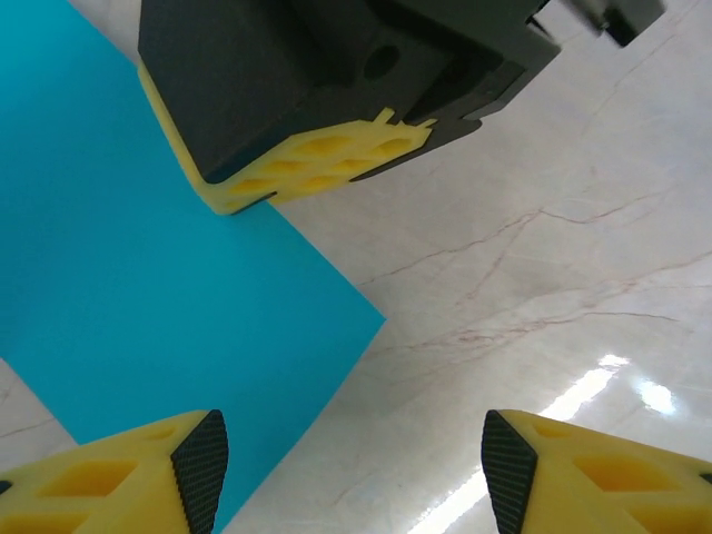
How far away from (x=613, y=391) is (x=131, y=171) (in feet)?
0.580

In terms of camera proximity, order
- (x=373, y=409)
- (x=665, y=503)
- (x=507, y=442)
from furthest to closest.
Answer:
(x=373, y=409) > (x=507, y=442) > (x=665, y=503)

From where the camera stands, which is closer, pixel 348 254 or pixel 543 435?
pixel 543 435

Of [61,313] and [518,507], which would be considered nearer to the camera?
[518,507]

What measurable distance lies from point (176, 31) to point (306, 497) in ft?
0.432

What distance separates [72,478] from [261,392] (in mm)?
76

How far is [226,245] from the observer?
0.476ft

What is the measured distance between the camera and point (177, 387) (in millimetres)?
140

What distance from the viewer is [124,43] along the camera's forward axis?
15.2 centimetres

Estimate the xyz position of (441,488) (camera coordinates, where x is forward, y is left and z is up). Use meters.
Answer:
(0.139, -0.029, -0.070)

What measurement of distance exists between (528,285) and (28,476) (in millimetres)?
137

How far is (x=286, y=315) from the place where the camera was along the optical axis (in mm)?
143

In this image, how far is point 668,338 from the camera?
0.144 metres

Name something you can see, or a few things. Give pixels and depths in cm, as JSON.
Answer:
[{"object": "sheet", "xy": [146, 279], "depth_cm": 14.4}]

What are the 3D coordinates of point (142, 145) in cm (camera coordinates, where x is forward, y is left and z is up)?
(14.8, 7.1, 4.2)

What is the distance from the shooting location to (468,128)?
0.099 metres

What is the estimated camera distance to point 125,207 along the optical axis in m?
0.146

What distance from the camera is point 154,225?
14.6 centimetres
